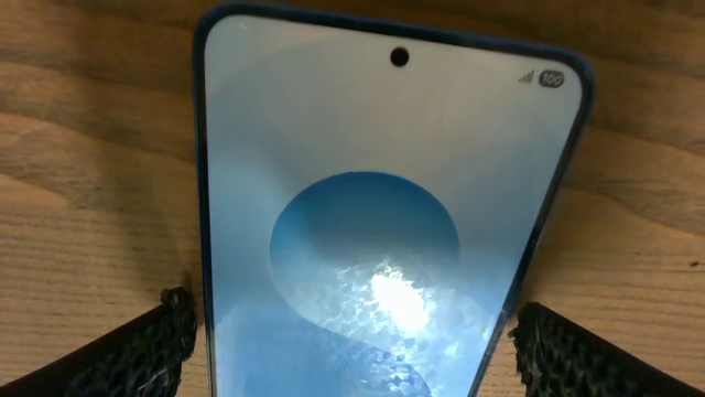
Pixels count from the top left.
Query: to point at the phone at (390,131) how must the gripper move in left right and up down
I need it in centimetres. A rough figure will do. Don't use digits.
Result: Right one centimetre, up five centimetres
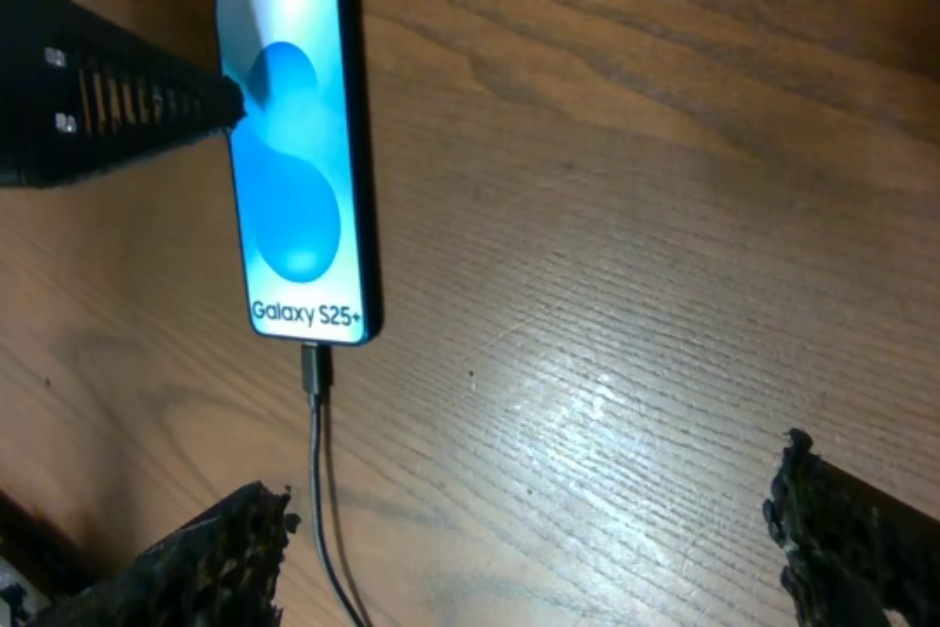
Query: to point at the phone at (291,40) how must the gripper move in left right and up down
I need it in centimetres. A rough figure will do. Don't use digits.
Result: Left nine centimetres, up eight centimetres
